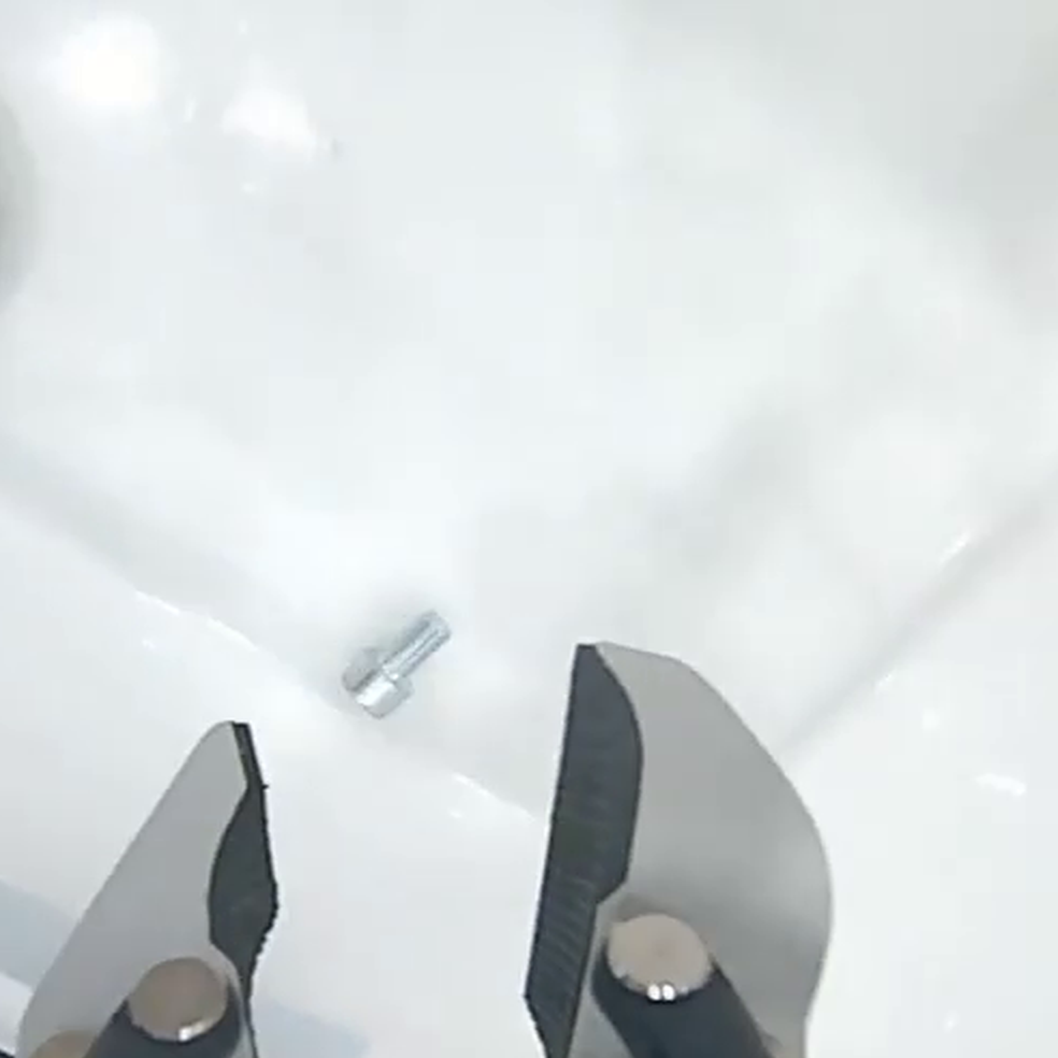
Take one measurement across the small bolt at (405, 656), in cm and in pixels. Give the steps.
Real span ≈ 2.6 cm
Opposite edges: (356, 705), (442, 620)
Apparent span = √((442 − 356)² + (705 − 620)²) = 121 px
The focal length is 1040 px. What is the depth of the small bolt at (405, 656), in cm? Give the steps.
Depth = focal length × real span ÷ apparent span = 1040 × 2.6 ÷ 121 = 22.3 cm
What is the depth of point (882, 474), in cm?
18.3
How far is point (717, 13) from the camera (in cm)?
14.6
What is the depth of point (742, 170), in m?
0.16
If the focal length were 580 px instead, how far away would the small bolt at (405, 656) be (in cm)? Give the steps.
Depth = focal length × real span ÷ apparent span = 580 × 2.6 ÷ 121 = 12.5 cm
